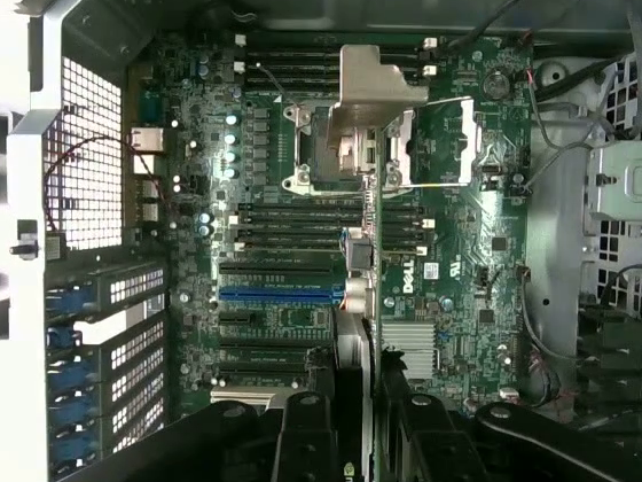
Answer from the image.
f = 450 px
1. In this image, is point (172, 183) over 80 centimetres away from the camera? Answer yes or no.
No.
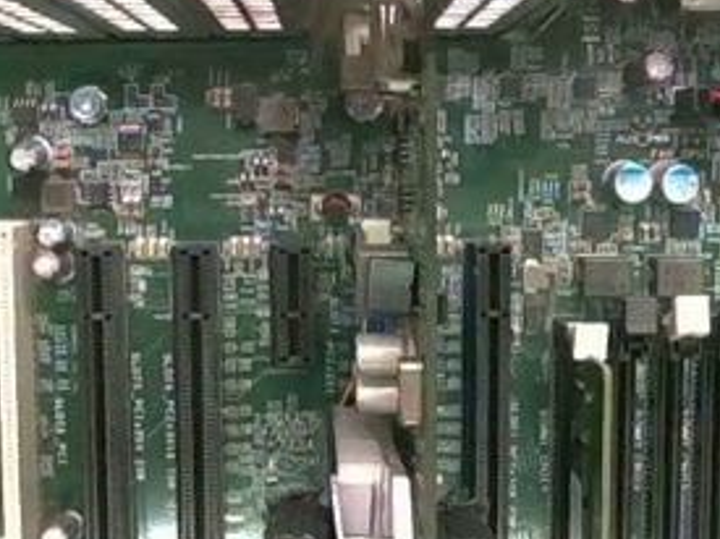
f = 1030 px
2. In this image, is point (210, 357) over 40 centimetres away from the camera? Answer yes or no.
No.
